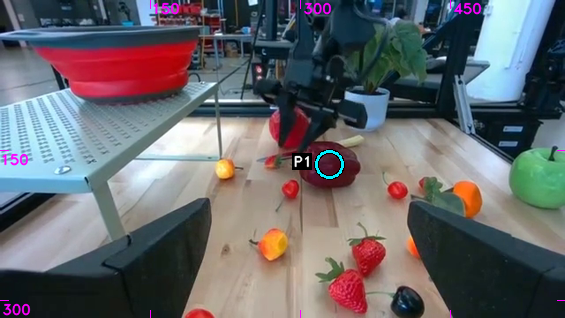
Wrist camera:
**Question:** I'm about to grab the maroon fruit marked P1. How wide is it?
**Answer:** Around 8.8cm

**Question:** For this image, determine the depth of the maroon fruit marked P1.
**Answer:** Around 41.7cm

